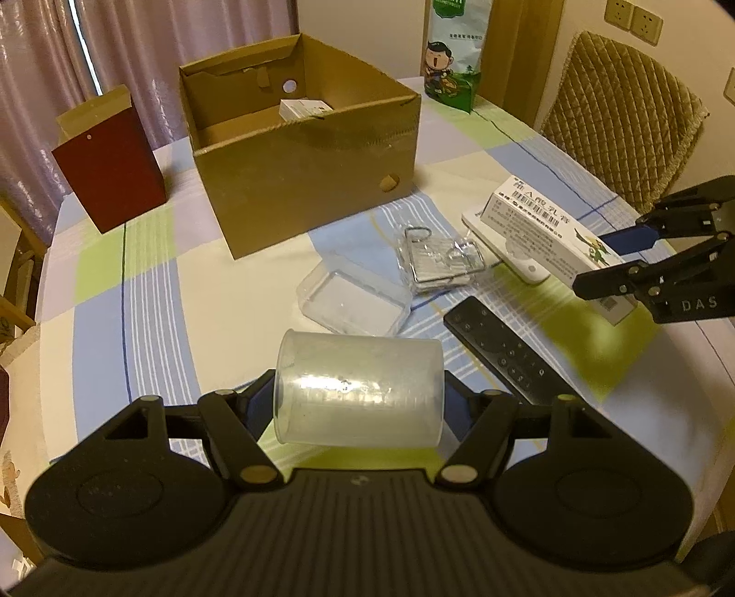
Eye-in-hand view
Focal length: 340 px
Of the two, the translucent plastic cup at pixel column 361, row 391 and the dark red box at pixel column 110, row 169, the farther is the dark red box.
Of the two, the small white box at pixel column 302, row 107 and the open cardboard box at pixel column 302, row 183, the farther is the small white box.
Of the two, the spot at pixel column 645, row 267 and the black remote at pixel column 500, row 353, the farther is the black remote at pixel column 500, row 353.
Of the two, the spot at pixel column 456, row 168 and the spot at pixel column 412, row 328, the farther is the spot at pixel column 456, row 168.
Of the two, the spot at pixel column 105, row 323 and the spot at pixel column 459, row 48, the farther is the spot at pixel column 459, row 48.
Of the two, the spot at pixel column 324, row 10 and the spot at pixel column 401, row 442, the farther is the spot at pixel column 324, row 10.
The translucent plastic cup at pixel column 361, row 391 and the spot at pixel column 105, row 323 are 30.3cm apart.
